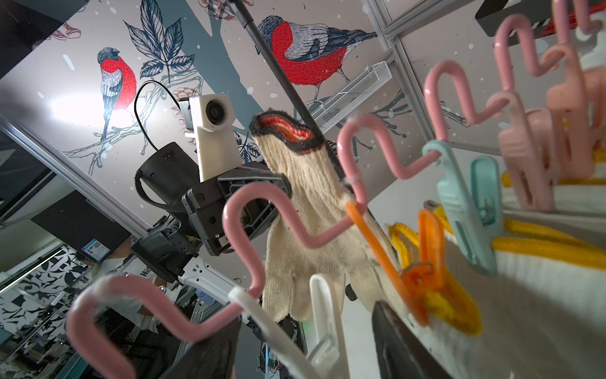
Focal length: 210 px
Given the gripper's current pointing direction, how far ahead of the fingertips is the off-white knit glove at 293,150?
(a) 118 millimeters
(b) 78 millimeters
(b) 78 millimeters

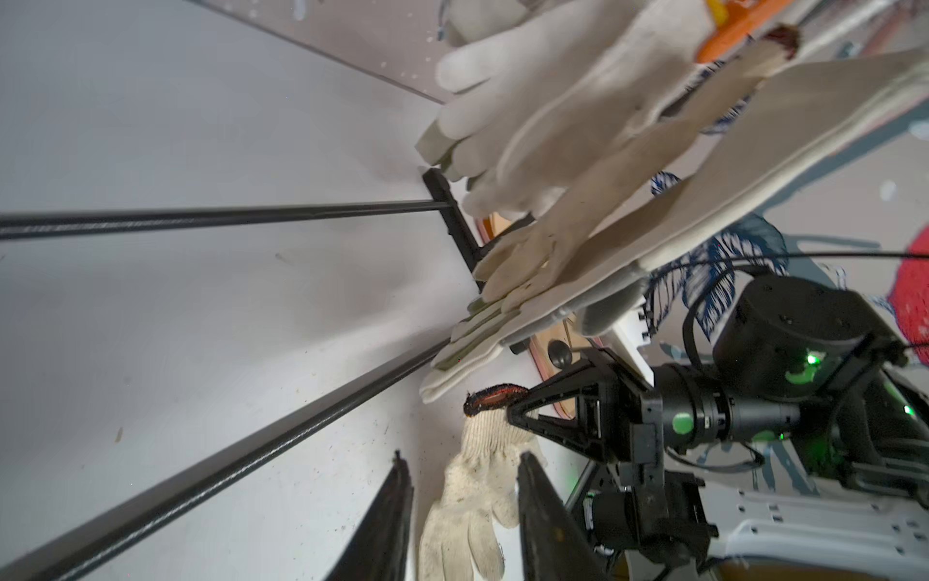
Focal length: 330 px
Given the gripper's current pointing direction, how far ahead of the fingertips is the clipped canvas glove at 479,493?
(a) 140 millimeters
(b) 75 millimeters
(a) 140 millimeters

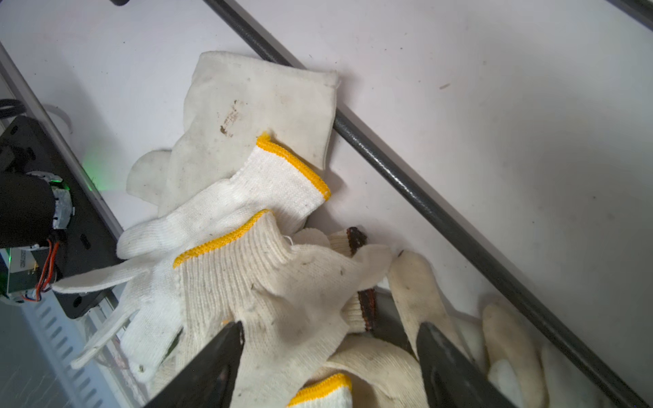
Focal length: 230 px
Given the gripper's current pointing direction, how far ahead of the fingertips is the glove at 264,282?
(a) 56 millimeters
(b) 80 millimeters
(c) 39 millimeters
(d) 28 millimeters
(c) 39 millimeters

